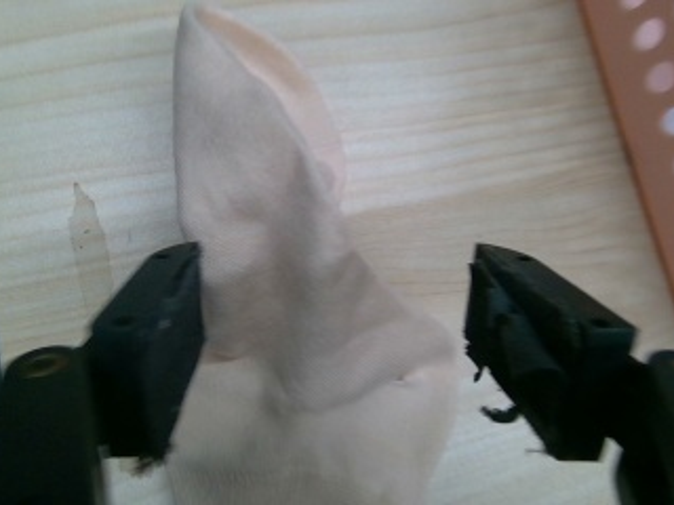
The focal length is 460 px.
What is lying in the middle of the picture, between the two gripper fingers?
It is a crumpled piece of cloth.
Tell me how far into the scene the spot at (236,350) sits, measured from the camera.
11.8cm
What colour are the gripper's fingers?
The gripper's fingers are black.
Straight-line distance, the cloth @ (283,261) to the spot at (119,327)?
4.6cm
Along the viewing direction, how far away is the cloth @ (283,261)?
10.7cm
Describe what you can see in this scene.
A pale, folded cloth lies on a light wooden surface between two black gripper fingers. Part of an orange-brown object with a row of round holes shows in the top right corner. The image is a little blurry.
